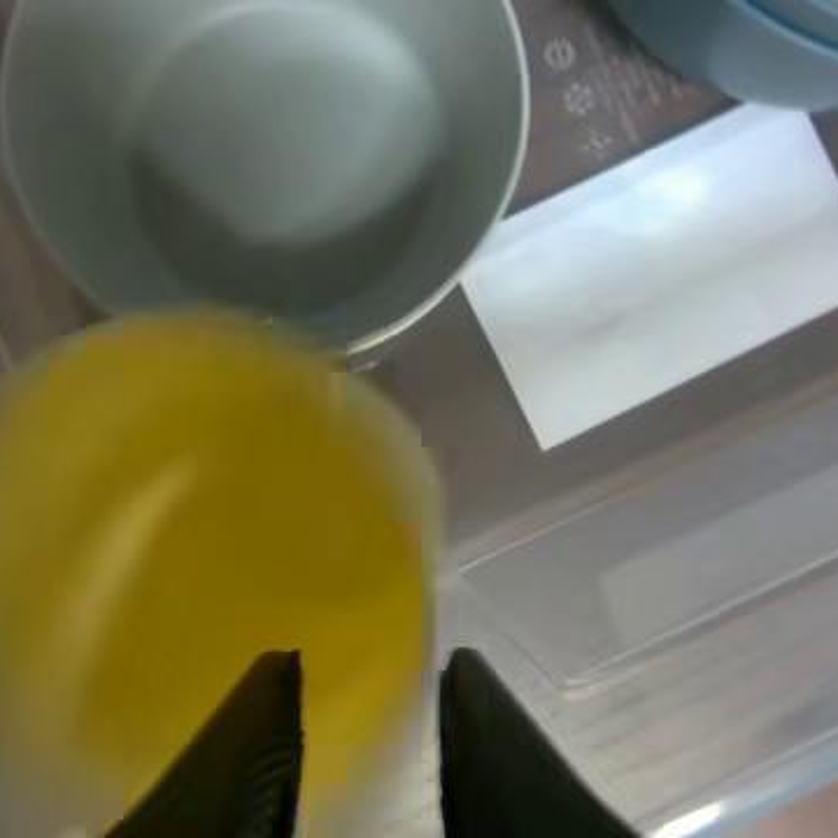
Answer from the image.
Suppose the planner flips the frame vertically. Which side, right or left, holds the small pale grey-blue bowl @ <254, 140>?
left

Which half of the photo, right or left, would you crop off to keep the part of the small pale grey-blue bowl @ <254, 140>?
right

